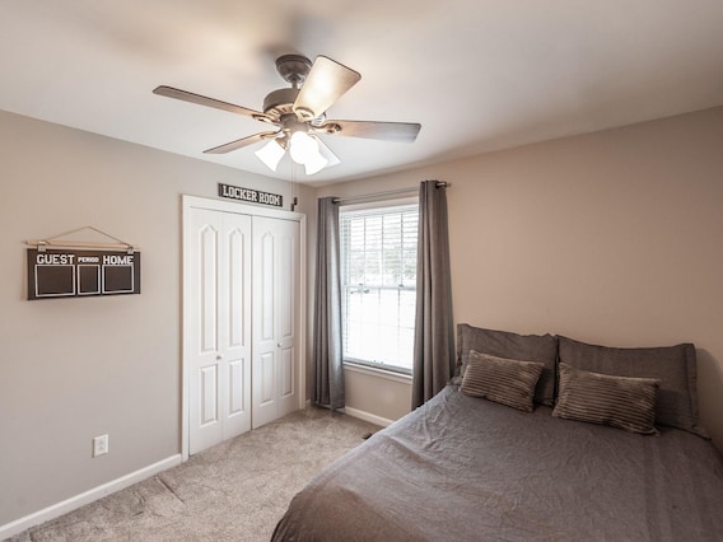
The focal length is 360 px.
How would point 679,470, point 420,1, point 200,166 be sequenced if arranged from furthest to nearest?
point 200,166, point 679,470, point 420,1

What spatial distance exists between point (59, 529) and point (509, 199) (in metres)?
3.70

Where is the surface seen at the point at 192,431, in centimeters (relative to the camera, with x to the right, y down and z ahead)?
(-140, 133, 293)

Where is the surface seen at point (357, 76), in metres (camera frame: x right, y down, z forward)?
(-0.02, -0.65, 1.22)

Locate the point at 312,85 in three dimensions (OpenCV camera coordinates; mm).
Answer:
(-175, -649, 1263)

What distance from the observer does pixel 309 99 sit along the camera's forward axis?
1351mm

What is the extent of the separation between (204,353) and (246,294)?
25.3 inches

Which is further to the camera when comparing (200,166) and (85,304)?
(200,166)

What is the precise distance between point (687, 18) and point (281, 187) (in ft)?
10.0

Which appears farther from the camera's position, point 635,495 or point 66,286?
point 66,286

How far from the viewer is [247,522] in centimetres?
218

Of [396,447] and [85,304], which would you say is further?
[85,304]

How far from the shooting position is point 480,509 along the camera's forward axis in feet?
4.43

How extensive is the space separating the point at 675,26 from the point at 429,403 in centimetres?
217

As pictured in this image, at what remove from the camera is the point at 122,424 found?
2.50 m

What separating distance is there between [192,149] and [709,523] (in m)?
3.39

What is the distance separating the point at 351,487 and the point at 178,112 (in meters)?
2.17

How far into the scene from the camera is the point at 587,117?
2.31m

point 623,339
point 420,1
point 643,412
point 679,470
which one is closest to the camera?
point 420,1

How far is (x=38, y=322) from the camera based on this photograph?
6.97 ft

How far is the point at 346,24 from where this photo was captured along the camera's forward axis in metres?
1.37

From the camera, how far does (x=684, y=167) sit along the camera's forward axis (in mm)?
2286

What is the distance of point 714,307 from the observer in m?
2.20
